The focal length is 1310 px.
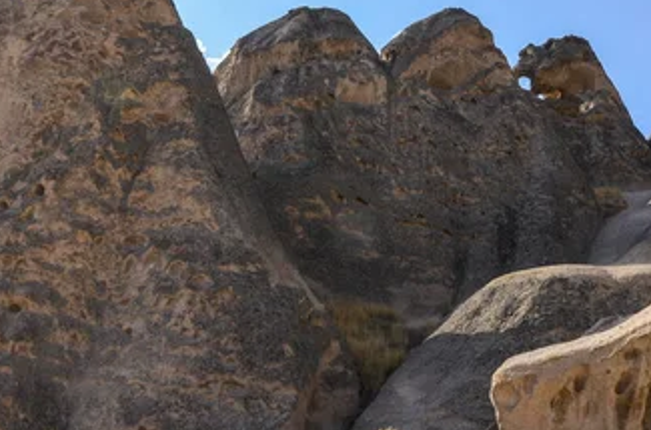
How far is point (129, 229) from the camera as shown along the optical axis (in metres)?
14.7

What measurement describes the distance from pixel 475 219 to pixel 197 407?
28.6 feet

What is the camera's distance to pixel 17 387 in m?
12.8

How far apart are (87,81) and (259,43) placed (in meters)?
7.30

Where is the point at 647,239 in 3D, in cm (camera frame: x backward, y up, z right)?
(-1760, -33, 437)

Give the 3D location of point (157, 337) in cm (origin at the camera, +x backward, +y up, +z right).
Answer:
(-1368, -127, -175)

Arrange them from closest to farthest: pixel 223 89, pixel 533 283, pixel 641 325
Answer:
pixel 641 325, pixel 533 283, pixel 223 89

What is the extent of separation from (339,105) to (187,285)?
313 inches

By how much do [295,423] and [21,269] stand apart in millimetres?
3341

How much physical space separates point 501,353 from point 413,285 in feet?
15.0

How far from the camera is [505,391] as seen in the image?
35.9ft

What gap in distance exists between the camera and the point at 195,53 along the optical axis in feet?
56.0

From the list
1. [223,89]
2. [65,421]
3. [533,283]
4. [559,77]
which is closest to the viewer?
[65,421]

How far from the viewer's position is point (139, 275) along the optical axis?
14364 millimetres

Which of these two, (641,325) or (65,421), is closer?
(641,325)

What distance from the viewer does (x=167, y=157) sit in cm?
1535

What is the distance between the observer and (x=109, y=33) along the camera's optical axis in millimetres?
16649

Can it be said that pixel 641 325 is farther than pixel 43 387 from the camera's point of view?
No

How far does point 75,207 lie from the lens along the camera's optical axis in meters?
14.6

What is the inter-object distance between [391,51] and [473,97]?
81.0 inches

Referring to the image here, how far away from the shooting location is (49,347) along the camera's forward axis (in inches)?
527

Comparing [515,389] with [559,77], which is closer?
[515,389]

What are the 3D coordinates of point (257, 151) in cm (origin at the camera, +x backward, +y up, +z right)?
(-2040, 100, -106)
